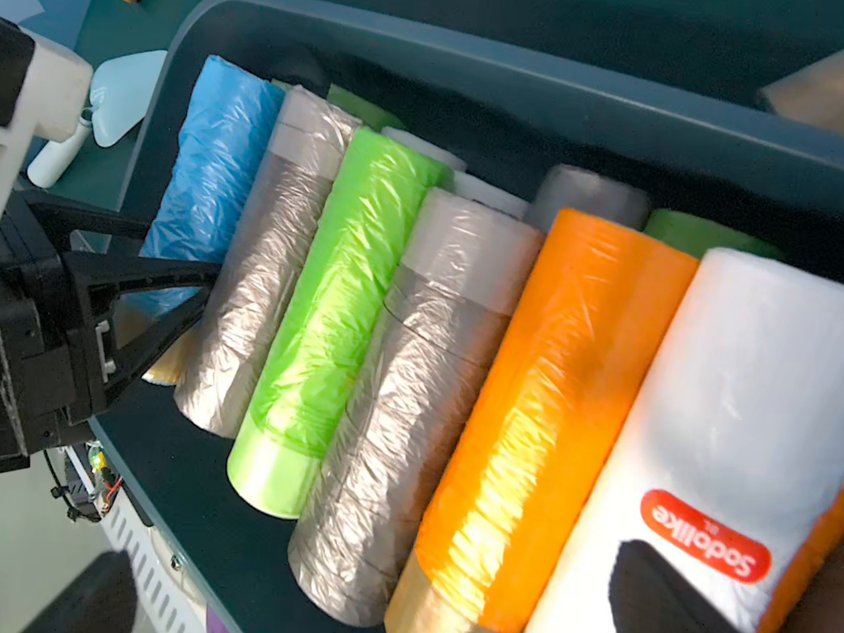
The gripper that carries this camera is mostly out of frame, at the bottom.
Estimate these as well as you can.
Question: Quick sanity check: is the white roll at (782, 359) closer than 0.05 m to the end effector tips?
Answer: No

